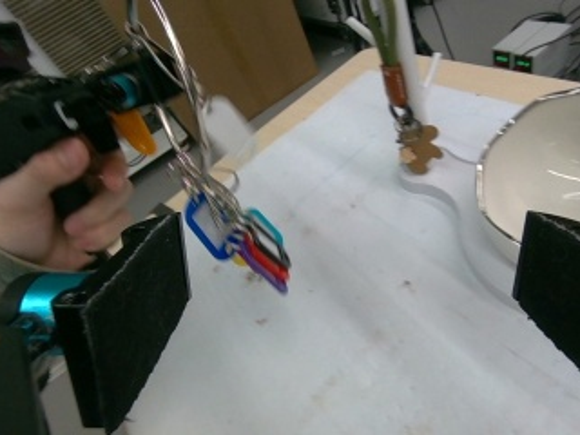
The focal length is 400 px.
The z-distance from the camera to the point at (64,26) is 1904 millimeters.
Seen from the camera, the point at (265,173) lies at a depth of 519 millimeters.
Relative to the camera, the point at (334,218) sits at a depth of 415 millimeters.
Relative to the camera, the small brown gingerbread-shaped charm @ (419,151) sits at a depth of 366 millimeters.
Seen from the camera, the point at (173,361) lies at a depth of 377 millimeters.
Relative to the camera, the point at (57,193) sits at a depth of 251 millimeters.
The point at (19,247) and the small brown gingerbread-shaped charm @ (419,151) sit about 322 millimeters from each other.
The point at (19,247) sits 250 millimeters from the camera.
